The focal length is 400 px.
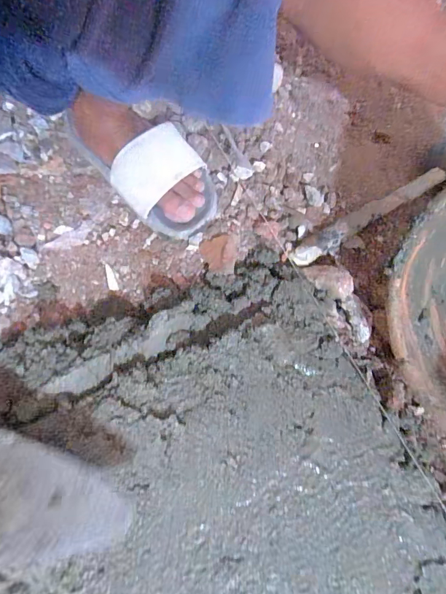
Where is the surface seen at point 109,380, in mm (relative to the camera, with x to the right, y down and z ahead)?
(-113, 83, 401)

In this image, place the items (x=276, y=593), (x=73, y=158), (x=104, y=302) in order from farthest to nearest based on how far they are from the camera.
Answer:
(x=73, y=158)
(x=104, y=302)
(x=276, y=593)

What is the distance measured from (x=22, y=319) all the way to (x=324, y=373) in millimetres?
339

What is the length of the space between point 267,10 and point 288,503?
0.373 meters

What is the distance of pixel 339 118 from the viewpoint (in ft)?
2.034

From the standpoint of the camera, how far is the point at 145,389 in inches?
15.03

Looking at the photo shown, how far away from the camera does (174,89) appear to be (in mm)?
289

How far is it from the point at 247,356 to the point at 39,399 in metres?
0.201

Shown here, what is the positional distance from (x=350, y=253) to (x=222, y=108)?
306mm

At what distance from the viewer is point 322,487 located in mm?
362

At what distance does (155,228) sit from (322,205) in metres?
0.225

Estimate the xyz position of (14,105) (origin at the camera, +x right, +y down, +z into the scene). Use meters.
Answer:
(-0.321, -0.296, 0.598)

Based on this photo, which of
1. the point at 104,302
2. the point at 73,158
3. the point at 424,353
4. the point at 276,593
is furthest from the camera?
the point at 73,158

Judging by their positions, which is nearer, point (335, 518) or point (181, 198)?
point (335, 518)

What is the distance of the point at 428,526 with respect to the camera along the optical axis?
1.166ft

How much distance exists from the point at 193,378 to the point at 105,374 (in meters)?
0.088

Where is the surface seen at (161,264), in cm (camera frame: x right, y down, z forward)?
(-7.4, -4.0, 48.0)

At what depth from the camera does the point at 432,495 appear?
37.1 centimetres

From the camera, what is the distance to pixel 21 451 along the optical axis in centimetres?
32.0

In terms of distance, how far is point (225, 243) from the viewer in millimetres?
476

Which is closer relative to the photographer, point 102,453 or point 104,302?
point 102,453

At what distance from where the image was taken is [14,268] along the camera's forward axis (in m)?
0.466

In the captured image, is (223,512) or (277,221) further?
(277,221)
